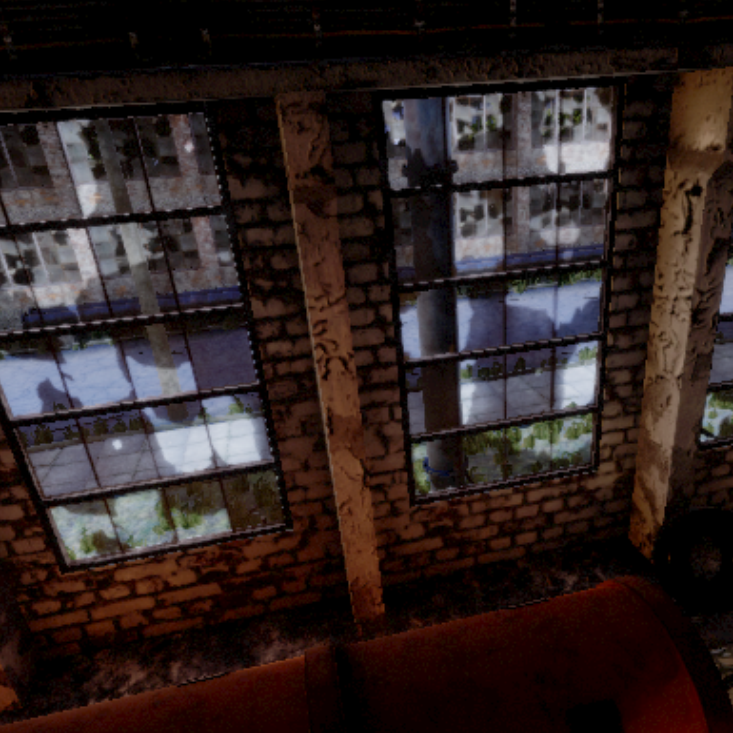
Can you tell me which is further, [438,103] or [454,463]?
[454,463]

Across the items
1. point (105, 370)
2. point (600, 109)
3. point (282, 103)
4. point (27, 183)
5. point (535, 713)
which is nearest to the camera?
point (535, 713)

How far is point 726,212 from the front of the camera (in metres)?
6.76

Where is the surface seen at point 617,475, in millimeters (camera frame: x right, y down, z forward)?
(3807, 1645, 8740)

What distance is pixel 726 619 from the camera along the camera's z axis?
7.38m

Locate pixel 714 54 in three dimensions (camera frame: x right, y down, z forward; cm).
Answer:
(346, -306, 600)

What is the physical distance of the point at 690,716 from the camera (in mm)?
4348

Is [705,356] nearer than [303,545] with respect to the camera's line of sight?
Yes

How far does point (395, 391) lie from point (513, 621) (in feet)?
11.1

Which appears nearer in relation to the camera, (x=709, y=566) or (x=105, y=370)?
(x=709, y=566)

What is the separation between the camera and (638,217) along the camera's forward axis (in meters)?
7.48

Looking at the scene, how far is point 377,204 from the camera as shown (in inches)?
275

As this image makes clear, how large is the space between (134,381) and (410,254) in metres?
12.9

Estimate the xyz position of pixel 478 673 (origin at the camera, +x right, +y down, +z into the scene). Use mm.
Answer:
(914, 2472, 4632)

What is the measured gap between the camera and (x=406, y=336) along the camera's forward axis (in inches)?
846

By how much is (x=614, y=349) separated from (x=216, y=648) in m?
6.71

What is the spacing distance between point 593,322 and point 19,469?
59.9ft

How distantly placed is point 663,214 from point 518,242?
20.6 m

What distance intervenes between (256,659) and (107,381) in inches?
561

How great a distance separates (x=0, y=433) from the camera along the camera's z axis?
23.6 feet

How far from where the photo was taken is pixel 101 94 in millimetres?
5404

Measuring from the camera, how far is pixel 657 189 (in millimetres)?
7393

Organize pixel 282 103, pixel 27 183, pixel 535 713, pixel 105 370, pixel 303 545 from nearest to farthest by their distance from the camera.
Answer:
pixel 535 713 → pixel 282 103 → pixel 303 545 → pixel 105 370 → pixel 27 183
